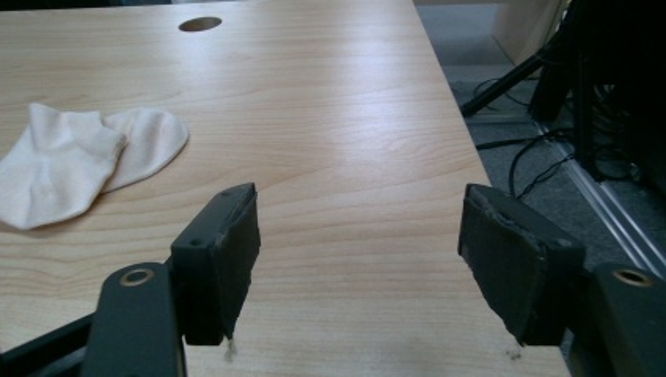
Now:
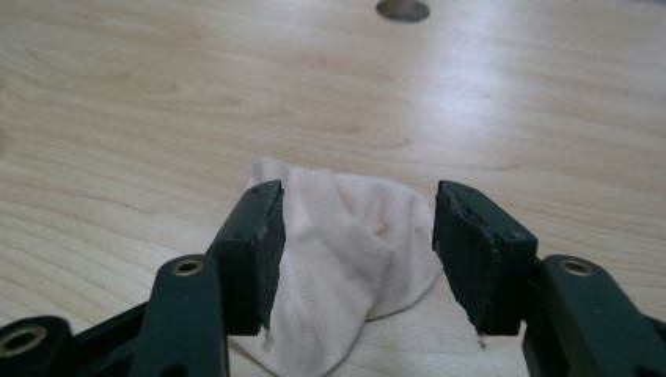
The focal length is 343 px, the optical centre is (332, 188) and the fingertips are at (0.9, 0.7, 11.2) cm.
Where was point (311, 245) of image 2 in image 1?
[71, 152]
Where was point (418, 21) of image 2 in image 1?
[208, 28]
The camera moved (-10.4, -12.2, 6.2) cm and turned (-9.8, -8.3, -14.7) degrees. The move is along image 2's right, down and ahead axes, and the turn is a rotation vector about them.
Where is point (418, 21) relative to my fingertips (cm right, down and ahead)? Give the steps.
In image 1: (208, 28)
Lens distortion: small
Corrected for the turn = (208, 28) rotated by (9.8, 8.3, 14.7) degrees = (306, -66)
Parallax in x = 306 - 418 = -112 px
Pixels from centre = 306 - 332 = -26 px
Depth = (focal length * move right - pixels from centre * move ahead) / parallax = (343 * (-10.4) - (-26) * 6.2) / (-112) = (-3567.2 - (-161.2)) / (-112) = -3406 / (-112) = 30.4 cm
Right of the camera = (x - centre x) * depth / focal length = (418 - 332) * 30.4 / 343 = 7.6 cm
Down from the camera = (y - centre y) * depth / focal length = (21 - 188) * 30.4 / 343 = -14.8 cm
Offset = (right, down, depth) - fingertips = (7.6, -14.8, 30.4) - (0.9, 0.7, 11.2) = (6.7, -15.5, 19.2) cm
Between the fingers? no
